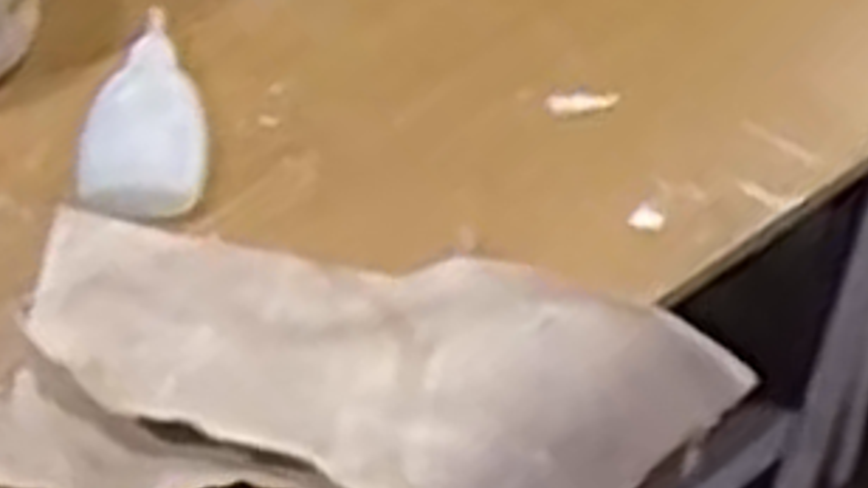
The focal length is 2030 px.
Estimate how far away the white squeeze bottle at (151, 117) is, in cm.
69.1
